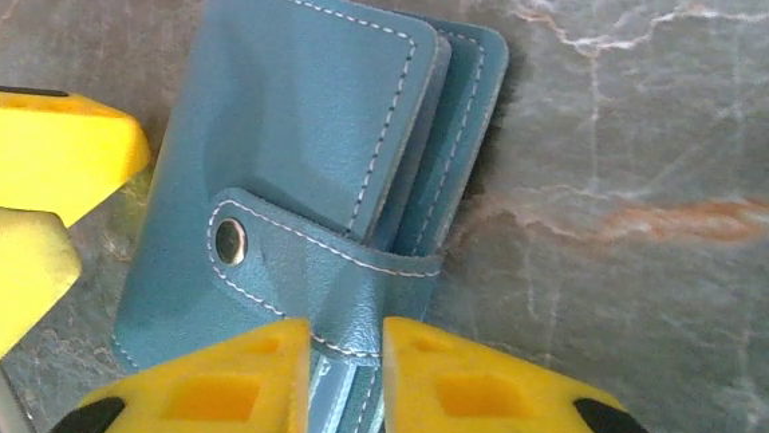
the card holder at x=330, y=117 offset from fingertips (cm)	left 0.3 / up 3.4 / forward 2.2
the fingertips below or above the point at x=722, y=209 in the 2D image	below
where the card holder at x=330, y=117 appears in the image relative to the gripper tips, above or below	above
